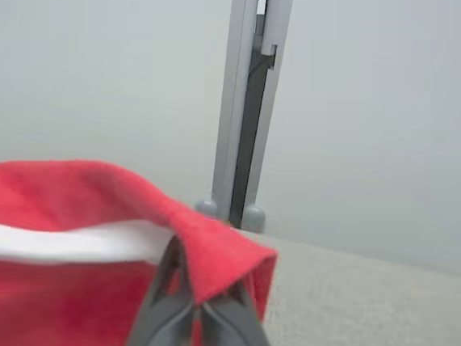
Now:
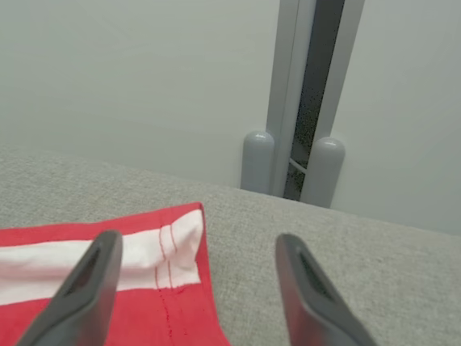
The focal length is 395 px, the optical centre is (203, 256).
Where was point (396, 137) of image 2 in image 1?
[298, 209]
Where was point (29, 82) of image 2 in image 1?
[39, 148]
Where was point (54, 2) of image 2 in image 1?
[69, 99]
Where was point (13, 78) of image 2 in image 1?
[27, 144]
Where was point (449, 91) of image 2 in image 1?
[328, 181]
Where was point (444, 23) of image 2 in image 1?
[321, 140]
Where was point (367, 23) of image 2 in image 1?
[276, 135]
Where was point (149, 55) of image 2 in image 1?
[133, 140]
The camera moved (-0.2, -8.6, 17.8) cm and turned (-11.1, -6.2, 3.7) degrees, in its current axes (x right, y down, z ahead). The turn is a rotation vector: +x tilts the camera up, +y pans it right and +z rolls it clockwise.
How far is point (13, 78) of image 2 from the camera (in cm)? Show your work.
In image 1: (27, 144)
Lens distortion: small
Corrected for the turn = (27, 144) rotated by (11.1, 6.2, -3.7) degrees = (56, 74)
Disparity in x = 56 − 13 = 43 px
Pixels from centre = 56 − 203 = -147 px
Depth = (focal length × move right − pixels from centre × move ahead) / disparity = (395 × (-0.2) − (-147) × 17.8) / 43 = (-79 − (-2616.6)) / 43 = 2537.6 / 43 = 59.0 cm
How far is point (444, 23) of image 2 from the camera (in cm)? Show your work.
In image 1: (321, 140)
Lens distortion: too large to triangulate
Depth ≈ 38.5 cm
